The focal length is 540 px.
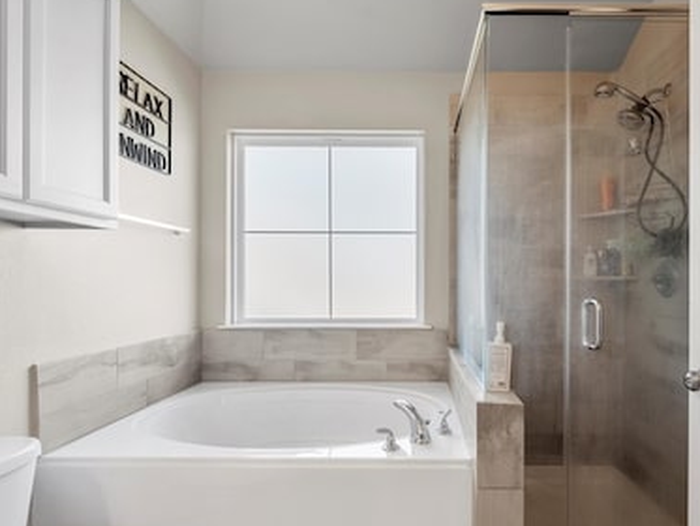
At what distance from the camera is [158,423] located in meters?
2.33

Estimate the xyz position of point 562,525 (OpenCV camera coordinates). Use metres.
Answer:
(0.74, 0.91, 1.76)

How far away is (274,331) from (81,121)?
1.66 meters

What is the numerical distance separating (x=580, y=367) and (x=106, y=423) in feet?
5.84

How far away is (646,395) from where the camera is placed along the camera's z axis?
5.92 feet

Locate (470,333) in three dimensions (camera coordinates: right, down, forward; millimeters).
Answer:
(517, 301, 2235)

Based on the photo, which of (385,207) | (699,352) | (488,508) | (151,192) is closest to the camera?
(699,352)

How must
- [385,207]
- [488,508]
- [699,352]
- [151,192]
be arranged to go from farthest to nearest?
[385,207] > [151,192] > [488,508] > [699,352]

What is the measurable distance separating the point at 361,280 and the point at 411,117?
0.95 m

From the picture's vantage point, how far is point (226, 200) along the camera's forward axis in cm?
308

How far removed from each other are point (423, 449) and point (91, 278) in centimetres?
136

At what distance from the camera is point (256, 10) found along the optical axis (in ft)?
9.15

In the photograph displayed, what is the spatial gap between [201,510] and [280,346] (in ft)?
4.31

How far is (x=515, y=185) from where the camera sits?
185 cm

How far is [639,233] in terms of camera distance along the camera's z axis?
1.81 meters

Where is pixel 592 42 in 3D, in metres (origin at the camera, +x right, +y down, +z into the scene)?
(0.85, -0.77, 1.82)

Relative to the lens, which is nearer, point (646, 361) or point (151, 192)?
point (646, 361)

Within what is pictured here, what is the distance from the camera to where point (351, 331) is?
117 inches

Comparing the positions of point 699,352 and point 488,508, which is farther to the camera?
point 488,508

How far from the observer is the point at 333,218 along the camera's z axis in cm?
313

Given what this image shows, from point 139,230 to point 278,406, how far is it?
1079 mm

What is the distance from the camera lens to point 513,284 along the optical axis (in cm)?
183
